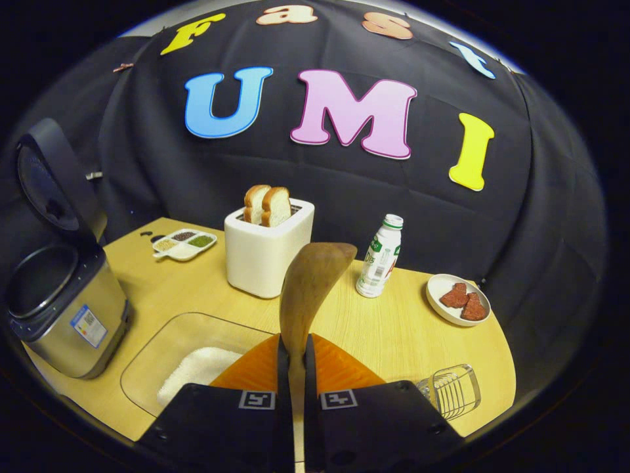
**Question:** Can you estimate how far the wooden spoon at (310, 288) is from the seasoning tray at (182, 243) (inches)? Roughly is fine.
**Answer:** 22 inches

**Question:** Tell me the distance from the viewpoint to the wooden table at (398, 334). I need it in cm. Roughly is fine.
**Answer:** 34 centimetres

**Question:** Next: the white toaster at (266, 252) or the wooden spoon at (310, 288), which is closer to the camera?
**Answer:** the wooden spoon

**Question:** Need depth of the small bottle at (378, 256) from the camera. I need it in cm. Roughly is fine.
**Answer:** 41 centimetres

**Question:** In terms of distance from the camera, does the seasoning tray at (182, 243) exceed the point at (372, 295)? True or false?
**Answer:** true

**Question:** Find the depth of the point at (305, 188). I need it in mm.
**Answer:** 641 millimetres

